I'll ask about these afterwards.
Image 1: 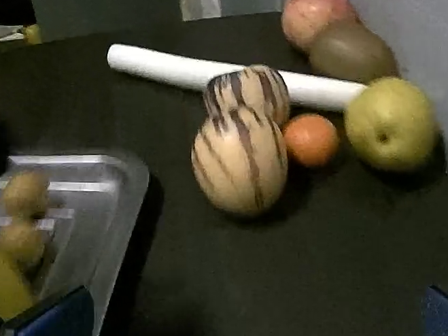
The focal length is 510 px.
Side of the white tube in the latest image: right.
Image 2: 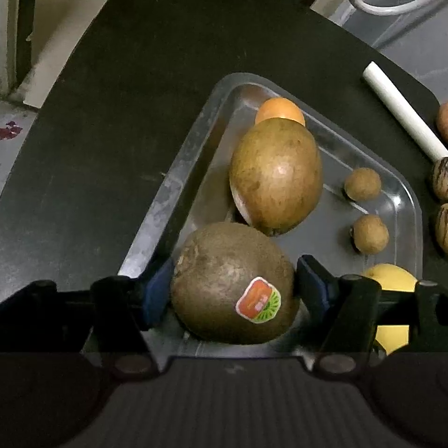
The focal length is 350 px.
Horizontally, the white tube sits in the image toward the right.
